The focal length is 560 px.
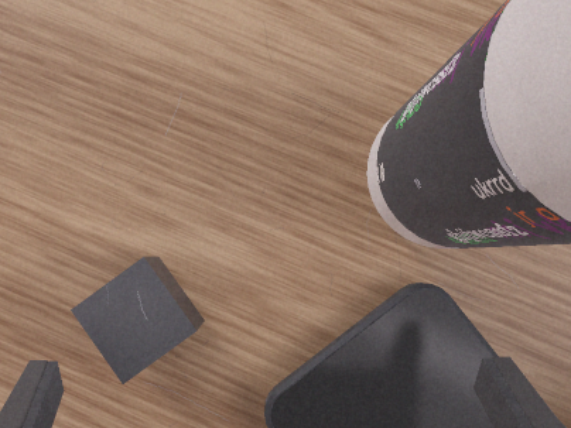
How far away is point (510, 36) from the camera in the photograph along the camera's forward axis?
0.291 feet

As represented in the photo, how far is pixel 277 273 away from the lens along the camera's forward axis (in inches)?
7.35

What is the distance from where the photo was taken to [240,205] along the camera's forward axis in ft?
0.616

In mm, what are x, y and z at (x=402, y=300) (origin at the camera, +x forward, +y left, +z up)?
(180, -37, -28)

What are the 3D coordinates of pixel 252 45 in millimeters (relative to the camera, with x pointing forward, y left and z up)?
(192, 12, 57)

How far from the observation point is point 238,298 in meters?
0.185

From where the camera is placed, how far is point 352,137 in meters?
0.192

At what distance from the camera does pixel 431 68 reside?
0.195 metres

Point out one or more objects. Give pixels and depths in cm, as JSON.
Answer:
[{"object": "bottle", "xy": [553, 103], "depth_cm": 7.9}, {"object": "cube", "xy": [137, 317], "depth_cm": 15.7}]

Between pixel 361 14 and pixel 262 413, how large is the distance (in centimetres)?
13.8

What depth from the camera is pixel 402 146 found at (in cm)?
14.7

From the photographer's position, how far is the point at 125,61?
0.189 meters
